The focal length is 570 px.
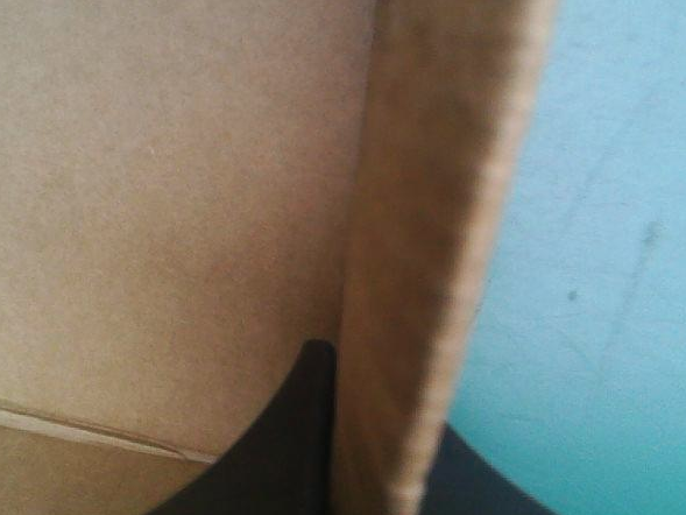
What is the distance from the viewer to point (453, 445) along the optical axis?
0.269 ft

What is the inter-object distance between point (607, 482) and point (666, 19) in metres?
0.178

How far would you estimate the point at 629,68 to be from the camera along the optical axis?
0.688 ft

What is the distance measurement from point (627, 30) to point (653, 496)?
0.180m

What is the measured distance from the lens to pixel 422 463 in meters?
0.077

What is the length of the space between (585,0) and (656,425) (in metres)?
0.164

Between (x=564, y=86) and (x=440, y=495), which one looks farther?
(x=564, y=86)

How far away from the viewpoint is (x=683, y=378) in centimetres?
22.6

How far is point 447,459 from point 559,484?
185 mm

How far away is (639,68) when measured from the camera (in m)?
0.210

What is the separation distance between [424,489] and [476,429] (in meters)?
0.175

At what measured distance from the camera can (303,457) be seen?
0.254ft

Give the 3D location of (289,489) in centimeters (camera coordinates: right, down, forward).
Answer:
(-0.6, 2.7, 6.9)

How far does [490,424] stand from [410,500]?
0.178m

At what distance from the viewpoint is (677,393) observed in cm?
22.7

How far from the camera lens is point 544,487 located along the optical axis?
237mm

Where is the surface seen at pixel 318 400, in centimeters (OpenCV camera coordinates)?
(-0.4, 2.3, 9.4)

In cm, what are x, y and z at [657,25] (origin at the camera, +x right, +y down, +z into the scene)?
(11.4, -8.5, 20.8)

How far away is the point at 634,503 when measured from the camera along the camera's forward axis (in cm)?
23.6
